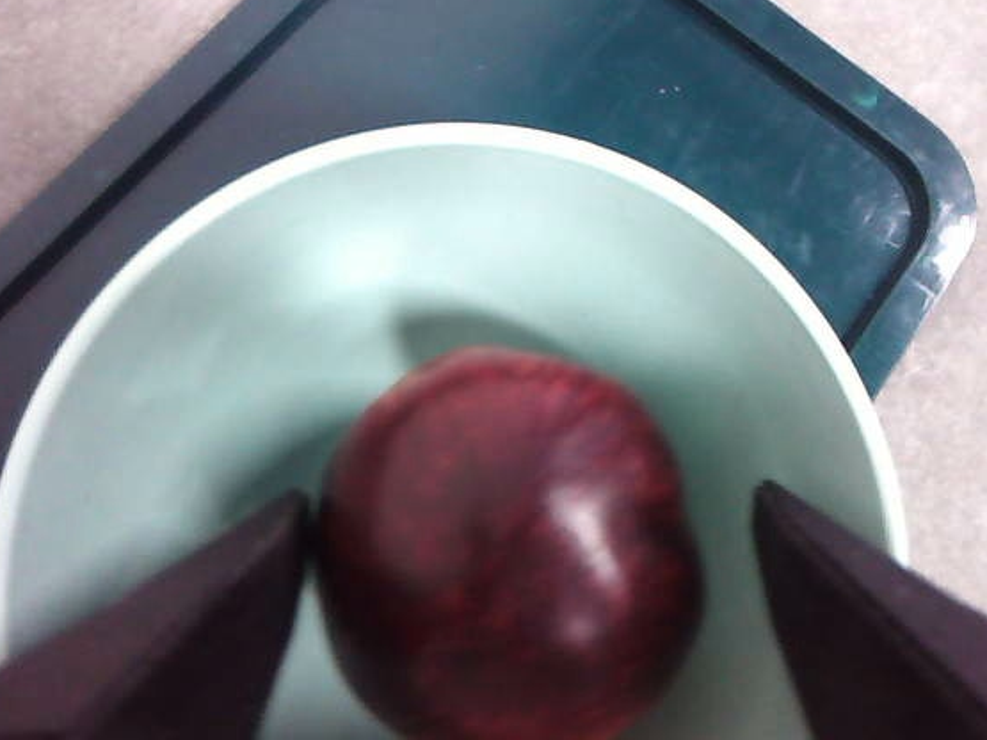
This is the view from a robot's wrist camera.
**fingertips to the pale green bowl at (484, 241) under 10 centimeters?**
Yes

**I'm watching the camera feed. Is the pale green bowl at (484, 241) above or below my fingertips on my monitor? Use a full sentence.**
In the picture, the pale green bowl at (484, 241) is above the fingertips.

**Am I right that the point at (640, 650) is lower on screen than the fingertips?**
Yes.

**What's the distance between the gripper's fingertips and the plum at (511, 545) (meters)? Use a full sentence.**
The straight-line distance between the gripper tips and the plum at (511, 545) is 0.021 meters.

